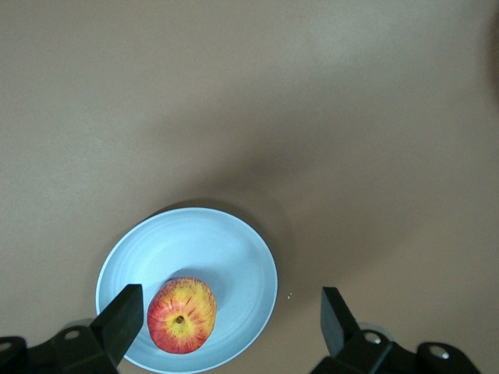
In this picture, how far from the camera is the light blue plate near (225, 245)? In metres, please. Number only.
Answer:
0.356
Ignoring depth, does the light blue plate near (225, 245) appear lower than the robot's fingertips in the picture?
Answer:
no
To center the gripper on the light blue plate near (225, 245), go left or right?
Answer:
left
